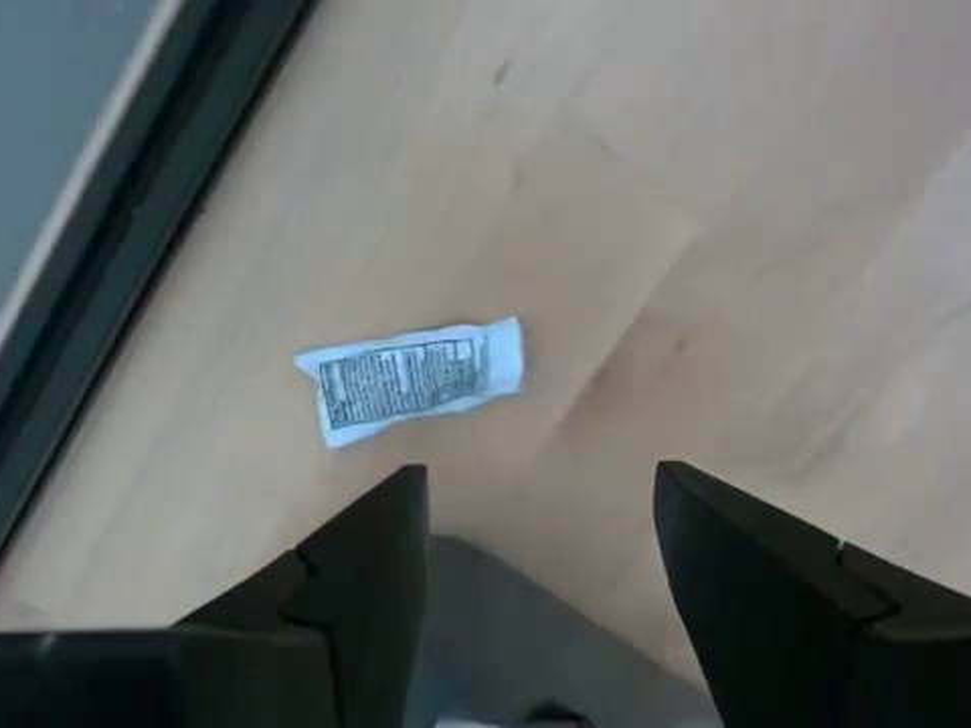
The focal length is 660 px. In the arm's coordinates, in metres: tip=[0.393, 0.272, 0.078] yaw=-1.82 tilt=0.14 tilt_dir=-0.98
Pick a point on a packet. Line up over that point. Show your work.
Packet: pixel (413, 379)
Where the gripper would land: (491, 377)
Error right in the picture ≈ -0.022 m
Error up in the picture ≈ 0.001 m
Picture right, in the arm's axes = (cos(yaw), sin(yaw)) = (cos(-1.82), sin(-1.82)) = (-0.247, -0.969)
Picture up, in the arm's axes = (-sin(yaw), cos(yaw)) = (0.969, -0.247)
Move = error right · picture right + error up · picture up = -0.022 · (-0.247, -0.969) + 0.001 · (0.969, -0.247) = (0.006, 0.021) m
Goal = tip + move = (0.393, 0.272) + (0.006, 0.021) = (0.399, 0.293) m
Distance to move = √(0.006² + 0.021²) = 0.022 m
Already lined up (within 0.02 m)? 0.022 ≥ 0.02, so no
